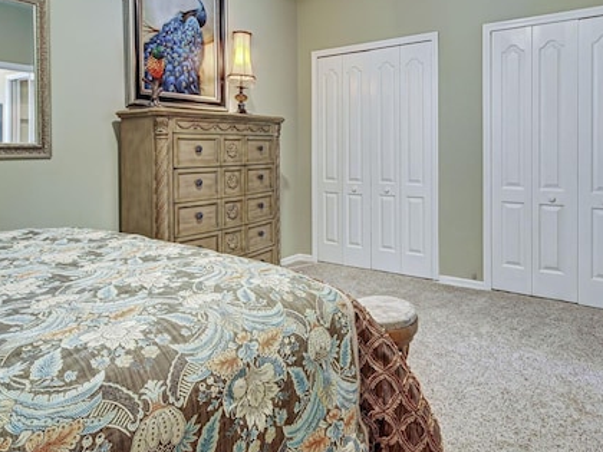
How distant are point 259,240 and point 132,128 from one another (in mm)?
1171

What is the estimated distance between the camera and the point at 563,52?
3.17m

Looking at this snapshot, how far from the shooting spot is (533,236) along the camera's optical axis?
3435 mm

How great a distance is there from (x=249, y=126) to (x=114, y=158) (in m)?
0.92

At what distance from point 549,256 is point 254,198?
88.3 inches

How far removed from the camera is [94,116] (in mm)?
3001

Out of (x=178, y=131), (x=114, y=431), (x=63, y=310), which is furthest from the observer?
(x=178, y=131)

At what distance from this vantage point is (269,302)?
37.6 inches

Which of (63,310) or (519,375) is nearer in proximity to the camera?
(63,310)

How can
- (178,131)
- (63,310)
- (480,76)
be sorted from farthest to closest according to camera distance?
(480,76), (178,131), (63,310)

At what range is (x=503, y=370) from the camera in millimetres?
2300

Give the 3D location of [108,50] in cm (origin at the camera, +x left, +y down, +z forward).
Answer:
(123, -113, 303)

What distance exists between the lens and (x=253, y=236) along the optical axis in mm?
3486

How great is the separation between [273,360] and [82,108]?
2631mm

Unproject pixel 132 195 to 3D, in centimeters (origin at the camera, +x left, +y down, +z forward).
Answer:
(105, -20, 304)

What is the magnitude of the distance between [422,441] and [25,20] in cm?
288

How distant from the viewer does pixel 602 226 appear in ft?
10.2

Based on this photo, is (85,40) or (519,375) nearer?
(519,375)

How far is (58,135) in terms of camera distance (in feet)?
9.37

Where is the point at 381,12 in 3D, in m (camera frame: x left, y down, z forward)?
(-0.73, -1.95, 4.07)

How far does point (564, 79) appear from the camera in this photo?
3.18m

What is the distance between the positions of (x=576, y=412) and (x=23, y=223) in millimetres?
2924

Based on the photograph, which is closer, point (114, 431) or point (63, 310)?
point (114, 431)
